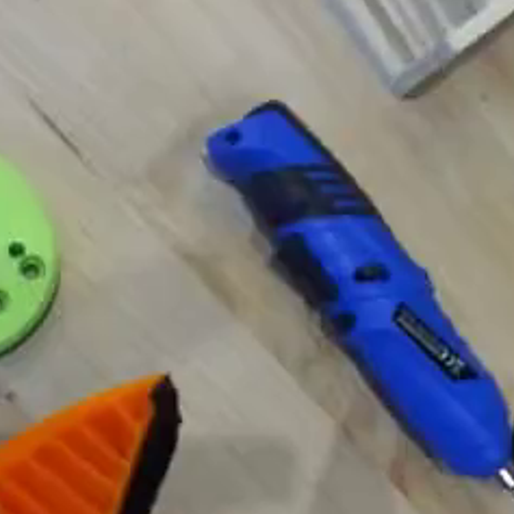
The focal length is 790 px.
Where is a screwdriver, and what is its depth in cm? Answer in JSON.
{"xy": [354, 293], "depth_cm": 35.2}
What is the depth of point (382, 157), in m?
0.405
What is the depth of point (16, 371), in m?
0.324
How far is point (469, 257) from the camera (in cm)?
42.3
